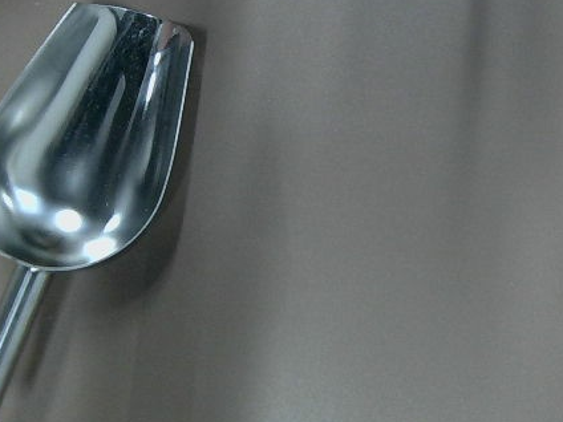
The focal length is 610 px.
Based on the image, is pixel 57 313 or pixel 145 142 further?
pixel 57 313

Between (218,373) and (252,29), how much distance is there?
19.0cm

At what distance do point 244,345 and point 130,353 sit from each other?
0.062 m

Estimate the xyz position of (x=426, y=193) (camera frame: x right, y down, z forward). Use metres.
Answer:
(0.080, -0.010, 0.332)

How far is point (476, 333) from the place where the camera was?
12.94 inches

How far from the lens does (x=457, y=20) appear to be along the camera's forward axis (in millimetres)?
331

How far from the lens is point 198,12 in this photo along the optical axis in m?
0.343

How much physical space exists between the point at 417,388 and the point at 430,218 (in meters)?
0.091

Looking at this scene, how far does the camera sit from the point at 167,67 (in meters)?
0.331

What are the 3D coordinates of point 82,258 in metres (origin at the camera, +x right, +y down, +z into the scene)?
(-0.096, 0.023, 0.308)

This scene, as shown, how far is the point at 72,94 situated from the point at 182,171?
69 millimetres

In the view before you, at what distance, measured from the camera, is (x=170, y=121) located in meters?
0.328

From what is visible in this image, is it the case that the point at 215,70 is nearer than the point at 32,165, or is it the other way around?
the point at 32,165

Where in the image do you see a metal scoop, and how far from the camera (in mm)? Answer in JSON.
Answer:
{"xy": [76, 149], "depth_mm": 313}

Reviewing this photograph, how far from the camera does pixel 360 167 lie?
335 mm

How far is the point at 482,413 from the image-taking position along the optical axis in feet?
1.076

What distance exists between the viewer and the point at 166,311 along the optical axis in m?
0.343

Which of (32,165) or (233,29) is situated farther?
(233,29)
